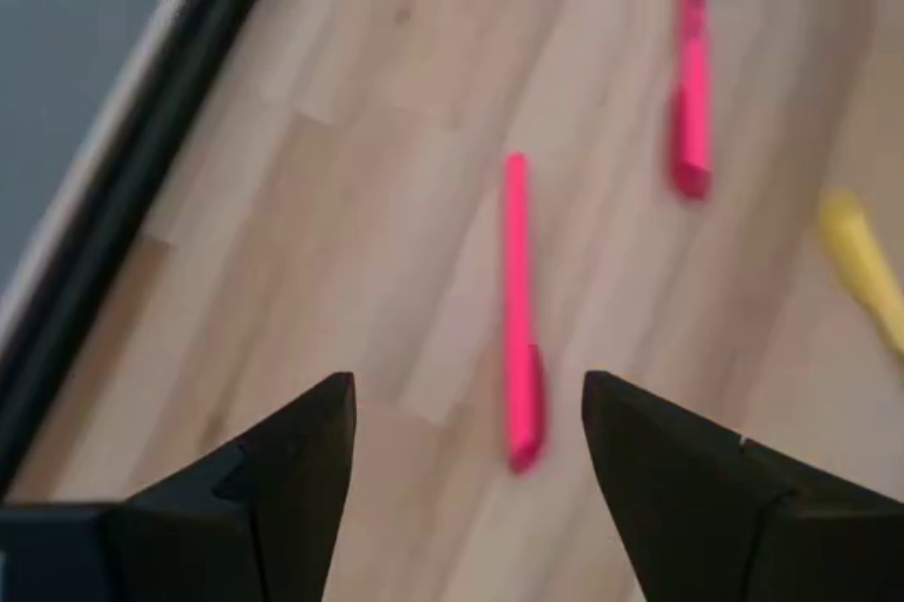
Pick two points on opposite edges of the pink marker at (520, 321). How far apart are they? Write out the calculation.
Actual size ≈ 13.5 cm
Edge pixels: (514, 153), (526, 468)
Apparent size = sqrt((526 - 514)^2 + (468 - 153)^2) = 315 px
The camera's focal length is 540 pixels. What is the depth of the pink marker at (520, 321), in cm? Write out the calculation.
Depth = focal length * actual size / apparent size = 540 * 13.5 / 315 = 23.1 cm
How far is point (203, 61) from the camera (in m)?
0.235
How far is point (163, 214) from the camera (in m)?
0.234
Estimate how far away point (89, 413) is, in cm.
22.3
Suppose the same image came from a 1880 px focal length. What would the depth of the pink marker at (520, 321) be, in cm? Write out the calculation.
Depth = focal length * actual size / apparent size = 1880 * 13.5 / 315 = 80.6 cm
